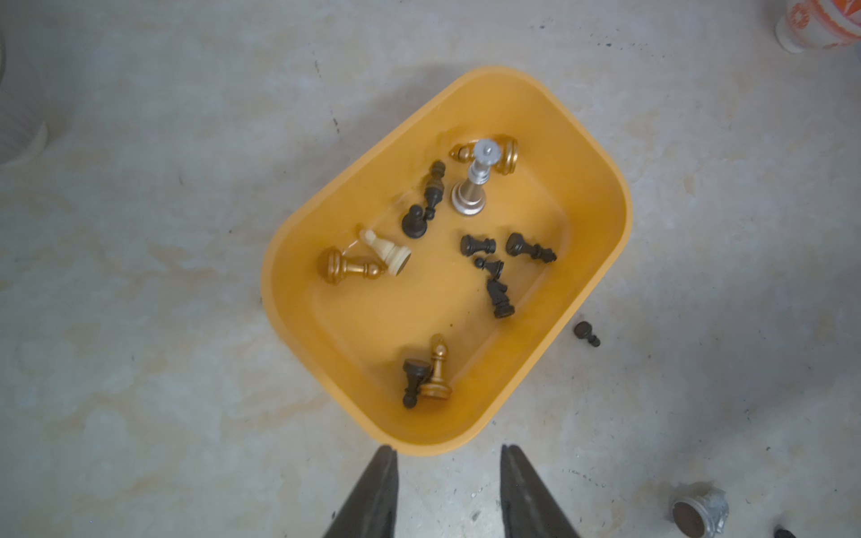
**Question:** Distance of the glossy yellow storage box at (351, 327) from the gripper fingertips (m)?
**Answer:** The glossy yellow storage box lies roughly 0.152 meters from the fingertips.

